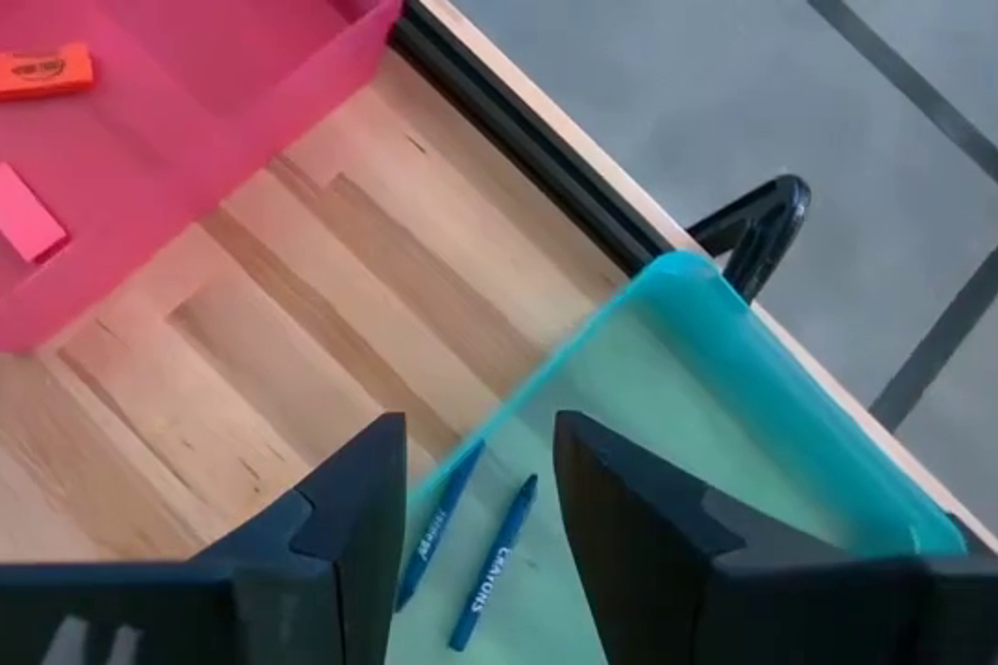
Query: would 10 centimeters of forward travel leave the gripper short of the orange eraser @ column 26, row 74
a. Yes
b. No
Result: a
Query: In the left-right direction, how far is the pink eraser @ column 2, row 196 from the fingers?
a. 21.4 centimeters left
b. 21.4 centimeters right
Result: a
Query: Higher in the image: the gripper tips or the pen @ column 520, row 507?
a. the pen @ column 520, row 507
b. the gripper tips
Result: b
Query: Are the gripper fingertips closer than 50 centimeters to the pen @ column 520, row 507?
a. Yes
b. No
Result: a
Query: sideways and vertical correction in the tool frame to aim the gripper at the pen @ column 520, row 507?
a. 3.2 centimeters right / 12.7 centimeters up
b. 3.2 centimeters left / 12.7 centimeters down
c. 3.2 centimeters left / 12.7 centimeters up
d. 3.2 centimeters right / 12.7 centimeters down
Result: d
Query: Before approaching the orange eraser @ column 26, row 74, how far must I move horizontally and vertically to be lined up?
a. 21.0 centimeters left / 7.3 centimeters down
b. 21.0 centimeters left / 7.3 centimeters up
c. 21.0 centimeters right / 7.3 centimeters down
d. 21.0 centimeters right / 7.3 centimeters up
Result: b
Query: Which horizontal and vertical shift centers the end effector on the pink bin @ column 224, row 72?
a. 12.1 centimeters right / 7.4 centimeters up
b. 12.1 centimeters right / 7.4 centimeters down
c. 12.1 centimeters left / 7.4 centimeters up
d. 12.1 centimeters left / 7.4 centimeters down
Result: c
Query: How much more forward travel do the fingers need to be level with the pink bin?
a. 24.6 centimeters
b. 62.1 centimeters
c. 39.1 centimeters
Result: a
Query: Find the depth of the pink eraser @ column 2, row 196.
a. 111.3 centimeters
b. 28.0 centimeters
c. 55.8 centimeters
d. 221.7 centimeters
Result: b
